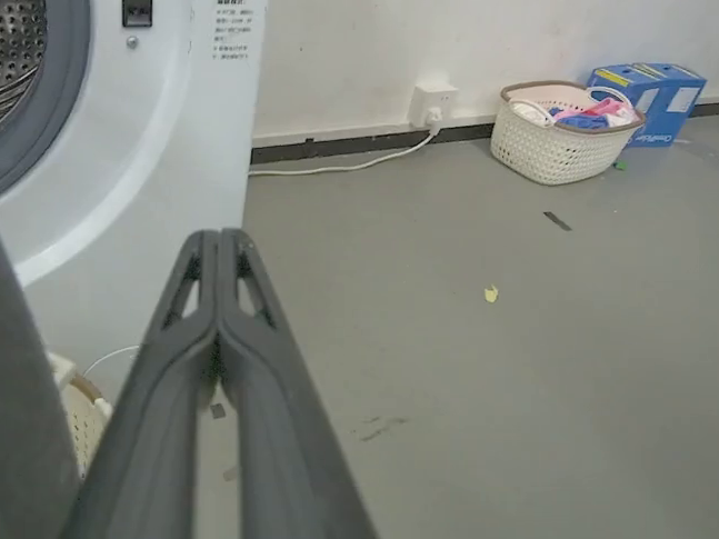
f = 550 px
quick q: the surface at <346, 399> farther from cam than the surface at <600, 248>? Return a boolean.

false

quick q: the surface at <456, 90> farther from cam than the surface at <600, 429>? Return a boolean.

true

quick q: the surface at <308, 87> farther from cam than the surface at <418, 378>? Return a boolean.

true

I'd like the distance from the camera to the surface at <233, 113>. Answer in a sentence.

Looking through the camera, the surface at <233, 113> is about 41.9 centimetres away.

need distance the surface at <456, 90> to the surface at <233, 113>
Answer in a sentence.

As the crow flies, the surface at <456, 90> to the surface at <233, 113> is 95.7 centimetres.

